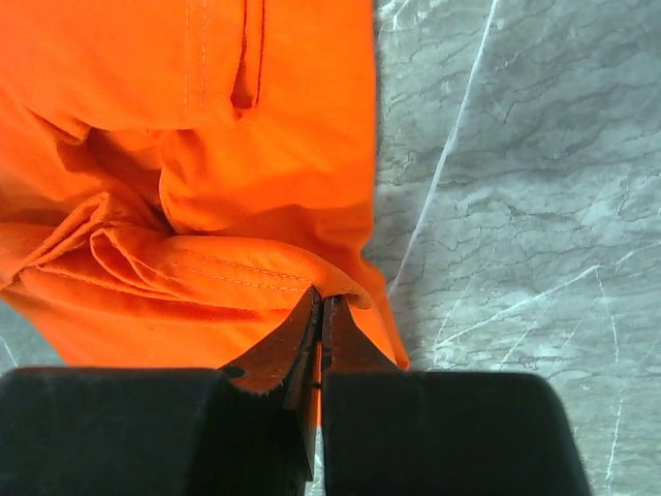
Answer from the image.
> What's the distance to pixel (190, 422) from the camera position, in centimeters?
About 3.1 centimeters.
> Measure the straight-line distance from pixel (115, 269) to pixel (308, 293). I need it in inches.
About 4.0 inches.
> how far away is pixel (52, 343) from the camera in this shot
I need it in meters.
About 0.233 meters.
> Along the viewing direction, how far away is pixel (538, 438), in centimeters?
About 3.0 centimeters.
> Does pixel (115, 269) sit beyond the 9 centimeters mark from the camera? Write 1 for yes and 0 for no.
1
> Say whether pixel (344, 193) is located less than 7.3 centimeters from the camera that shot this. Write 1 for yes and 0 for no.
0
